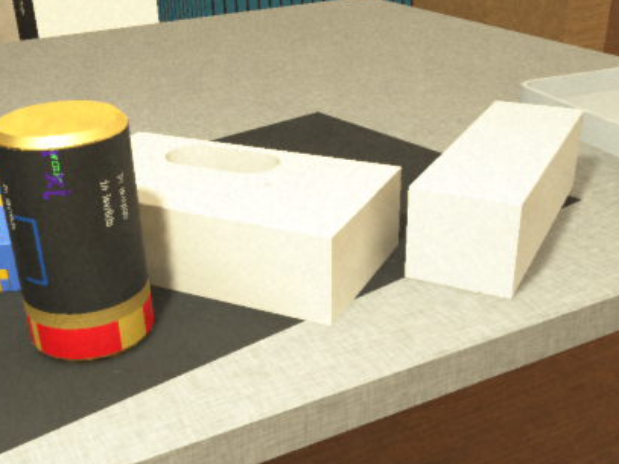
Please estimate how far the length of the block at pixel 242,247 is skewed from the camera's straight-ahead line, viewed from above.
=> 65 degrees.
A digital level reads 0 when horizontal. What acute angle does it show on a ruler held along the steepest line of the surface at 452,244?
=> 90 degrees.
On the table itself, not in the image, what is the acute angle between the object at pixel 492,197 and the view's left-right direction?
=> 64 degrees.
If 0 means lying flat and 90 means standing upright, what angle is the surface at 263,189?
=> 0 degrees.
